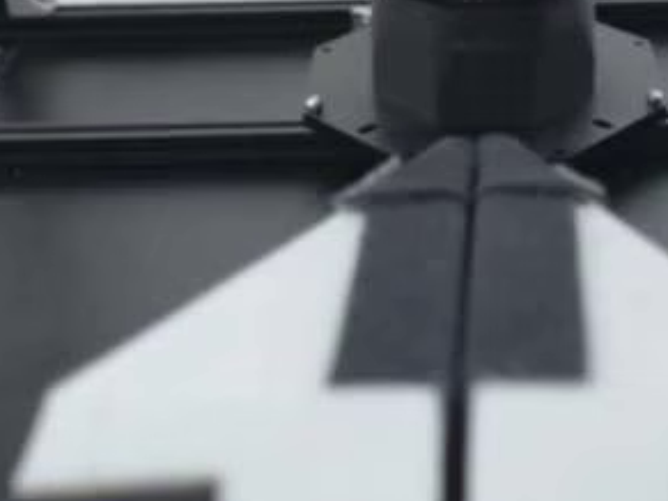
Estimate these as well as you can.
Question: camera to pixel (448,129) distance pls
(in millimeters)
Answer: About 773 millimeters

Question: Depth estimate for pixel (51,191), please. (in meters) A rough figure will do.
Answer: About 0.81 meters

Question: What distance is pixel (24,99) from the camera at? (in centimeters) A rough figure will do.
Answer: About 92 centimeters

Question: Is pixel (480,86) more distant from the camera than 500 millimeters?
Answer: Yes

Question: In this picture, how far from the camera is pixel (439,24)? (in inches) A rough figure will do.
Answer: About 29 inches

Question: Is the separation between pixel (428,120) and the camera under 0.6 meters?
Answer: No

